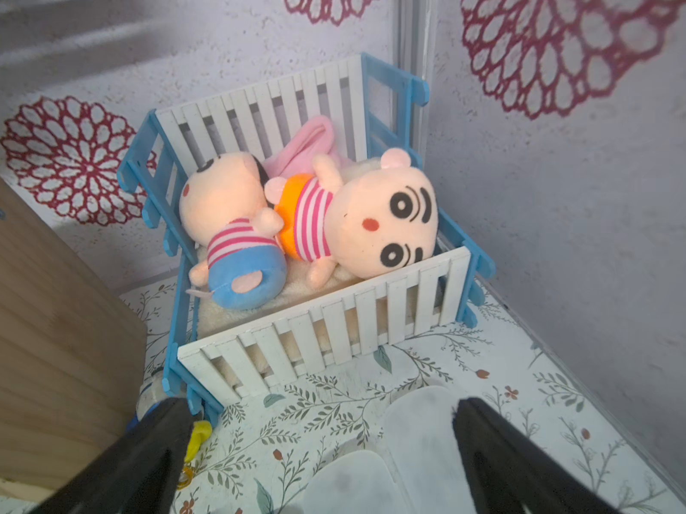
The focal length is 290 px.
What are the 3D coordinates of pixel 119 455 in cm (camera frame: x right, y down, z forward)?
(-5.3, 4.4, 6.5)

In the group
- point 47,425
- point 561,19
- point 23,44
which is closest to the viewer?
point 47,425

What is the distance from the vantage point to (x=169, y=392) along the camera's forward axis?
0.221m

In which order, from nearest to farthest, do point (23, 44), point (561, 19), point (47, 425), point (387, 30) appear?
point (47, 425) → point (561, 19) → point (23, 44) → point (387, 30)

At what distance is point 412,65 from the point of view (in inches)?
15.54

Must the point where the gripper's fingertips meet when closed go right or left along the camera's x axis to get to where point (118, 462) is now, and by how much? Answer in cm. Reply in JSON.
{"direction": "left", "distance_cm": 4.5}

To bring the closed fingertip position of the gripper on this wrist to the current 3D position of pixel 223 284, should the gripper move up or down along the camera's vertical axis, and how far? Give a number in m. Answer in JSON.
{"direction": "up", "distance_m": 0.024}

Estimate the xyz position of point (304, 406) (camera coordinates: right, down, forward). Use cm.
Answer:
(-4.0, 14.2, 29.4)

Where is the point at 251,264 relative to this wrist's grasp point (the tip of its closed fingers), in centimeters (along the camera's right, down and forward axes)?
(-8.2, -4.3, 17.5)

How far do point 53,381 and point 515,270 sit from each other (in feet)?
1.522

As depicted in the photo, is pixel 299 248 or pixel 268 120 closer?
pixel 299 248

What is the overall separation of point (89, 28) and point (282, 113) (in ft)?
0.730

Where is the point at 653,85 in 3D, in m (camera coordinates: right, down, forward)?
(0.199, -0.103, 0.198)

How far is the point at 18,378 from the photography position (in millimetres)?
187

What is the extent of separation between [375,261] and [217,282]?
0.509 ft

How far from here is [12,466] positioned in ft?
0.547

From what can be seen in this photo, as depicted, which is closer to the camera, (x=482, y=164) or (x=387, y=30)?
(x=482, y=164)

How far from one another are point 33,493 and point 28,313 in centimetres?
11.7

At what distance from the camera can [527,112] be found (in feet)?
0.934

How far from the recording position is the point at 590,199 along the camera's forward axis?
0.254 meters

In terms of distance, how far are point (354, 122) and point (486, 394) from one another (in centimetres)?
35.8

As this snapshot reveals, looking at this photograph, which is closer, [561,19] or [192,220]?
[561,19]

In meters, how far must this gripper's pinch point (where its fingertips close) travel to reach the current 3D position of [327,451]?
0.206

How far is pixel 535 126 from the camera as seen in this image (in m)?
0.281

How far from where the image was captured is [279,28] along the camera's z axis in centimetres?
35.1

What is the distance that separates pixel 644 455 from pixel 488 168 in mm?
272

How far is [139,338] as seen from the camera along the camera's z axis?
35.0cm
